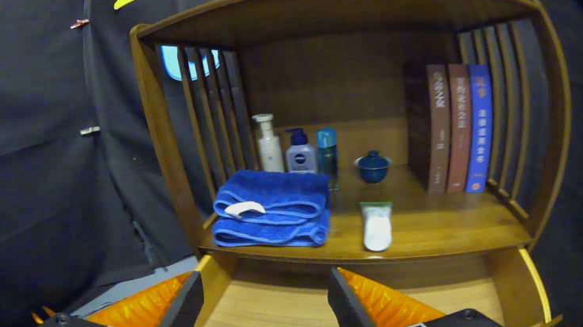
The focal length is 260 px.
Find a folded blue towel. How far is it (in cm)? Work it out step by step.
Pixel: (272, 209)
Endpoints: (215, 194), (326, 201)
Apparent span = sqrt((326 - 215)**2 + (201 - 194)**2) = 111 px
True span ~ 17.0 cm
Depth = focal length * true span / apparent span = 260 * 17.0 / 111 = 39.8 cm
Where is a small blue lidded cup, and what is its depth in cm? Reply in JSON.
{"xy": [372, 167], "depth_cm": 47.6}
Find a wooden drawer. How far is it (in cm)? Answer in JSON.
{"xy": [276, 322], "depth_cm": 34.4}
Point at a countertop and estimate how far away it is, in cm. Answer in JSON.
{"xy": [442, 227], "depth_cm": 32.6}
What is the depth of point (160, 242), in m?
1.26
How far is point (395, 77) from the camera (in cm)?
48.8
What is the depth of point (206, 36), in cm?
36.3
